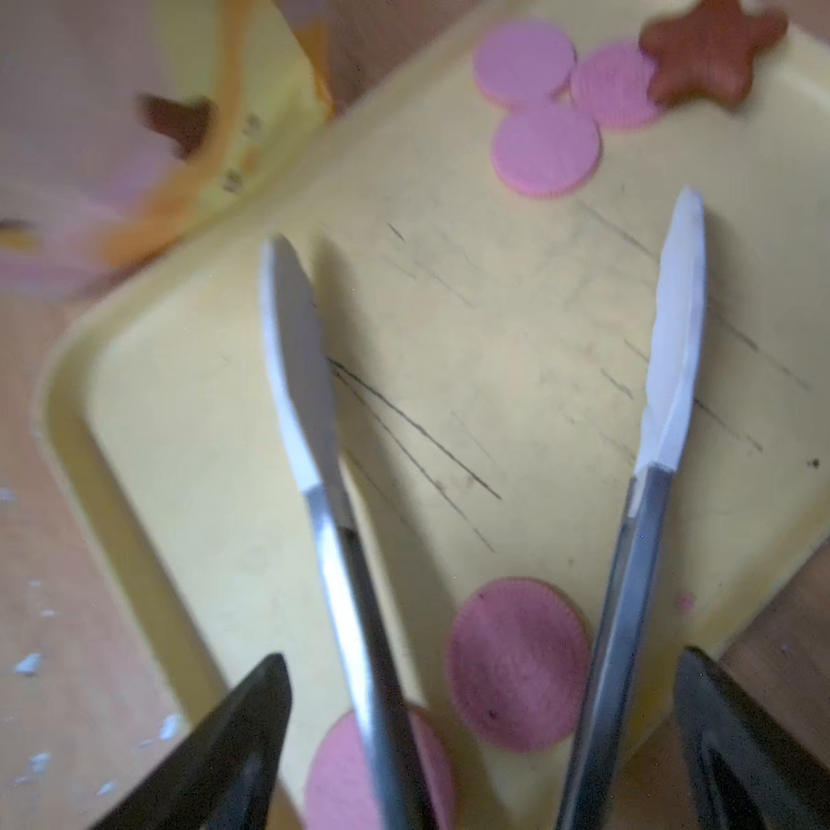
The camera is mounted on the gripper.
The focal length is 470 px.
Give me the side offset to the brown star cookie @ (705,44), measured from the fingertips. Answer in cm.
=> Just about 8.8 cm to the right.
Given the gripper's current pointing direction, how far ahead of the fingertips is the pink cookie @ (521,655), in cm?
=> About 3.0 cm, forward only.
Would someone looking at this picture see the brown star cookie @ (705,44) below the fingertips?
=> No.
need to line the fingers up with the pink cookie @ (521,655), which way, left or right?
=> Should be right.
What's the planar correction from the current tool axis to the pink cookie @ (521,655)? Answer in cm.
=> Move 1.4 cm to the right and 3.3 cm down.
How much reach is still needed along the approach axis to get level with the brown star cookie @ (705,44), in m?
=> 0.157 m from the fingertips.
